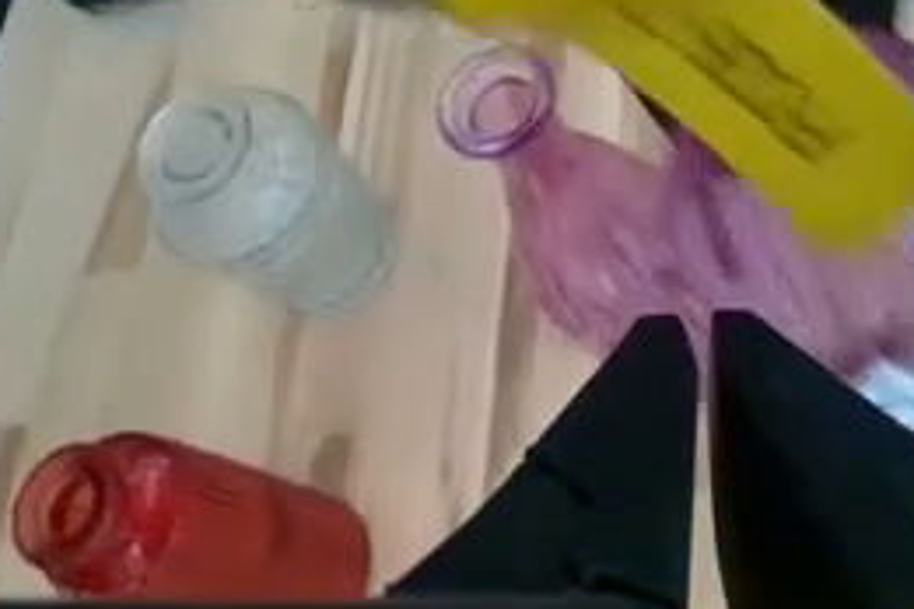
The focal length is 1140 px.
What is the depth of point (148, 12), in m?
0.584
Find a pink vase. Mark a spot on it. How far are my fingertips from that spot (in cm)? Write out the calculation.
Where the fingertips would meet: at (697, 359), depth ~ 10.9 cm
Pink vase: at (593, 257), depth ~ 37.6 cm
Ahead = object depth - fingertip depth = 37.6 - 10.9 = 26.7 cm
Right of the fingertips ~ -0.8 cm
Down from the fingertips ~ 1.2 cm
Distance = sqrt(ahead**2 + right**2 + down**2) = sqrt(26.7**2 + (-0.8)**2 + 1.2**2) = 26.7 cm
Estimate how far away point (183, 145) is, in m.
0.408
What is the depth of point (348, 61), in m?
0.527
